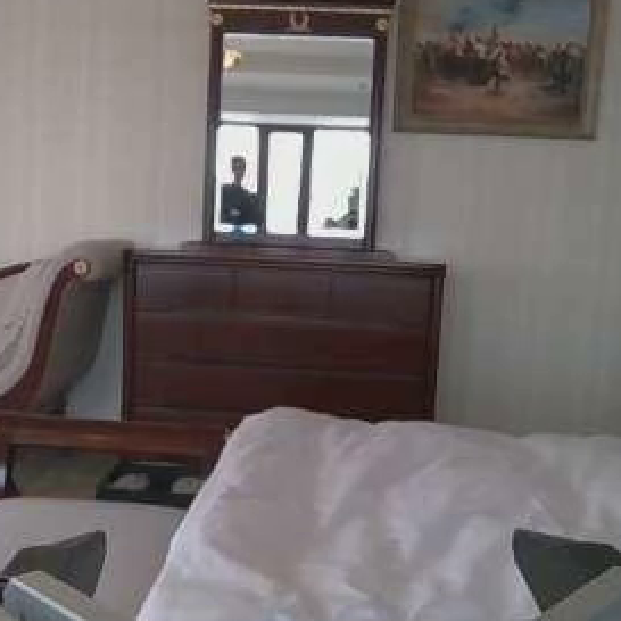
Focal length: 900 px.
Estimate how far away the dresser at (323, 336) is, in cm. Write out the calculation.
Physical size ~ 112.7 cm
Endpoints: (125, 331), (438, 339)
Apparent size = sqrt((438 - 125)**2 + (339 - 331)**2) = 313 px
Depth = focal length * physical size / apparent size = 900 * 112.7 / 313 = 324.1 cm
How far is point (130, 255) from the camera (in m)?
3.21
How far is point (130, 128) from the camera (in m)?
3.62
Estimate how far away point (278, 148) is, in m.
3.58
